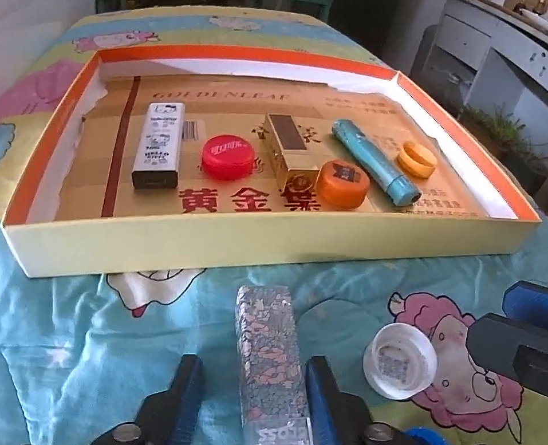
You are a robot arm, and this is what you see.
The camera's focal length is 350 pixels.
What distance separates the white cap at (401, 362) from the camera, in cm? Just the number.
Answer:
13.3
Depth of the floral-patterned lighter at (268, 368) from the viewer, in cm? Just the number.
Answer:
10.7
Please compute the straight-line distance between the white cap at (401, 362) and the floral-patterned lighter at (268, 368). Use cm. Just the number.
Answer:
6.2
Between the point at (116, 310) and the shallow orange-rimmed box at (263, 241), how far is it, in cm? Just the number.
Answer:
6.7
